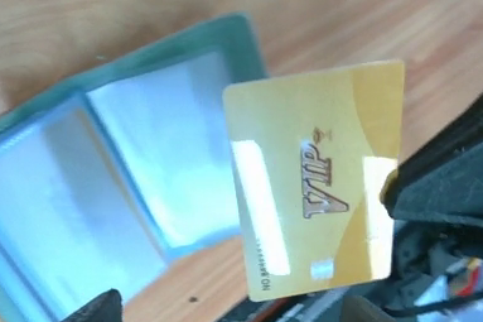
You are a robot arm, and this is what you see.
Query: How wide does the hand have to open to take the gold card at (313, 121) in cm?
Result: 5.0 cm
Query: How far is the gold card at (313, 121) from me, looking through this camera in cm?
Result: 16.1 cm
